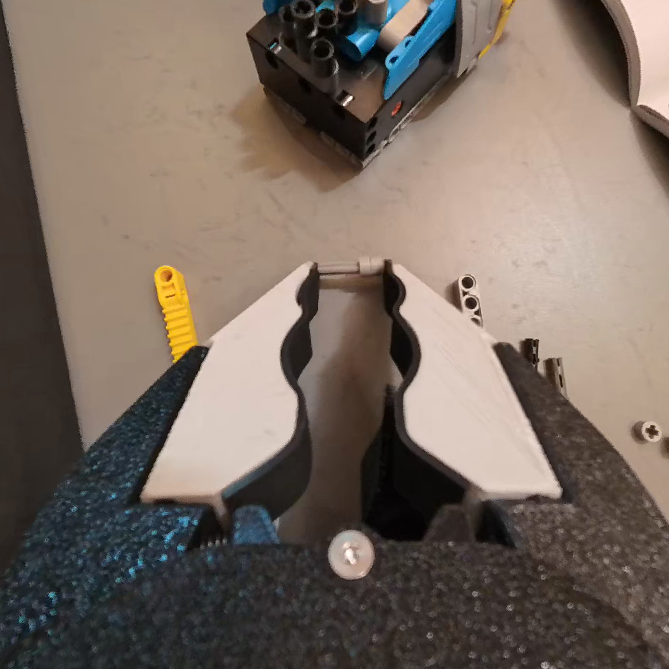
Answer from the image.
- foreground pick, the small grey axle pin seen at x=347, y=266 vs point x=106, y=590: point x=106, y=590
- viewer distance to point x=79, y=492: 6.7 centimeters
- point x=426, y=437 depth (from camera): 7.2 centimeters
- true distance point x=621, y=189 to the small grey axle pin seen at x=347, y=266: 12.2 centimeters
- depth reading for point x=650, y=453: 14.2 centimeters
